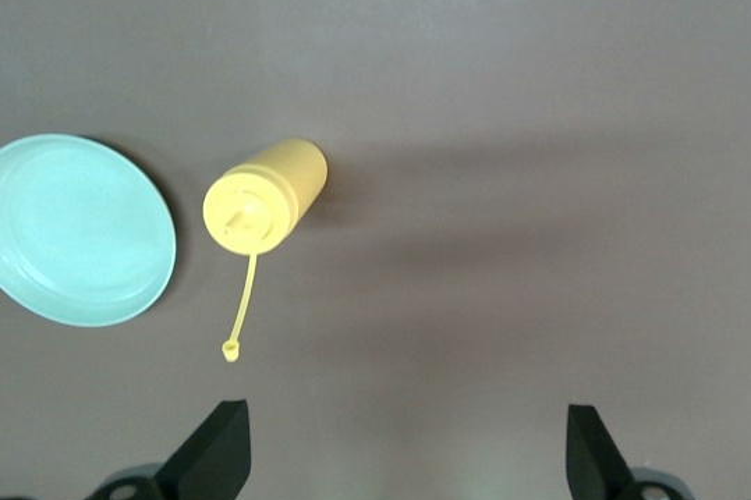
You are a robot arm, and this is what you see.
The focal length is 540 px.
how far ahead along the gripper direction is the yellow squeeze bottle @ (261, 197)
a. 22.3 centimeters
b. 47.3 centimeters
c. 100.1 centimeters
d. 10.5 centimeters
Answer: a.
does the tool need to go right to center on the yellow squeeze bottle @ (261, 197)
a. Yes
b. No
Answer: b.
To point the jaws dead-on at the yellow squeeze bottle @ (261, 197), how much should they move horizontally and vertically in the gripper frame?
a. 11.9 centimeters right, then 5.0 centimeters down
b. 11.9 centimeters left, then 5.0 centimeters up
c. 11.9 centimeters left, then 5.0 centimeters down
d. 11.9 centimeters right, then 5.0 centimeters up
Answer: b.
